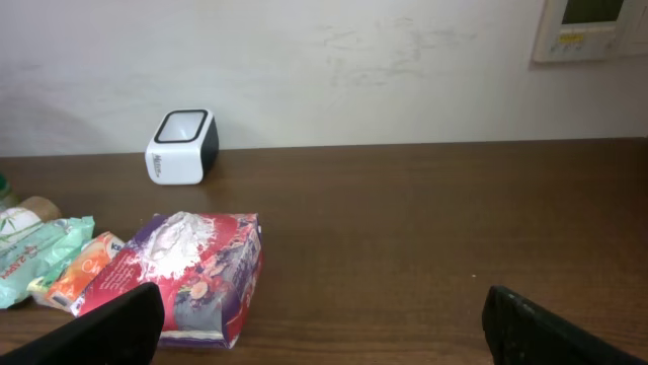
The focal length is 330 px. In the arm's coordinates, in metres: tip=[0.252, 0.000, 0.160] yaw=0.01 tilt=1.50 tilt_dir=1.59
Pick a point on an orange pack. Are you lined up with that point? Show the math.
Orange pack: at (104, 246)
Going straight down, the gripper lands: below the picture
Offset right in the picture ≈ -0.217 m
Offset up in the picture ≈ 0.178 m
Picture right, in the arm's axes = (cos(yaw), sin(yaw)) = (cos(0.01), sin(0.01)) = (1.000, 0.010)
Picture up, in the arm's axes = (-sin(yaw), cos(yaw)) = (-0.010, 1.000)
Move = offset right · picture right + offset up · picture up = -0.217 · (1.000, 0.010) + 0.178 · (-0.010, 1.000) = (-0.219, 0.176) m
New position = tip + move = (0.252, 0.000) + (-0.219, 0.176) = (0.033, 0.176) m
Distance to move = √((-0.219)² + 0.176²) = 0.281 m
Lined up (within 0.02 m)? 0.281 ≥ 0.02, so no
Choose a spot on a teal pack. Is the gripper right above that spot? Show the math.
Teal pack: at (46, 247)
Going straight down, the gripper lands: below the picture
Offset right in the picture ≈ -0.295 m
Offset up in the picture ≈ 0.194 m
Picture right, in the arm's axes = (cos(yaw), sin(yaw)) = (cos(0.01), sin(0.01)) = (1.000, 0.010)
Picture up, in the arm's axes = (-sin(yaw), cos(yaw)) = (-0.010, 1.000)
Move = offset right · picture right + offset up · picture up = -0.295 · (1.000, 0.010) + 0.194 · (-0.010, 1.000) = (-0.297, 0.191) m
New position = tip + move = (0.252, 0.000) + (-0.297, 0.191) = (-0.045, 0.191) m
Distance to move = √((-0.297)² + 0.191²) = 0.353 m
Lined up (within 0.02 m)? 0.353 ≥ 0.02, so no
